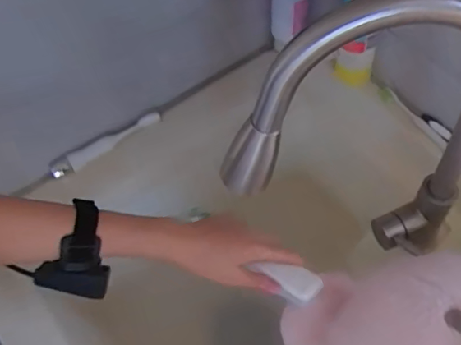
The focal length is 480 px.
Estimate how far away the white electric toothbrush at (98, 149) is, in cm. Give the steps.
Edges: (50, 173), (160, 118)
True size parallel to the image plane ≈ 18.4 cm
Apparent size = √((160 - 50)² + (173 - 118)²) = 123 px
Depth = focal length · true size / apparent size = 480 · 18.4 / 123 = 71.8 cm
